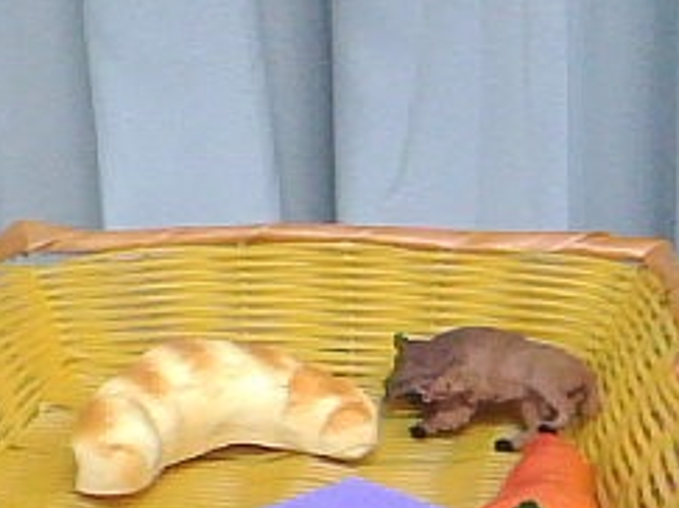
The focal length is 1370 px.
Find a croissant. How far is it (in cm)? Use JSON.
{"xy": [199, 394], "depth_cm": 49.2}
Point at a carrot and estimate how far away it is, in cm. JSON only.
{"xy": [554, 475], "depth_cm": 38.2}
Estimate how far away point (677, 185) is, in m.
0.742
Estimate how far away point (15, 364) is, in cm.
54.7
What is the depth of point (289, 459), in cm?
50.1
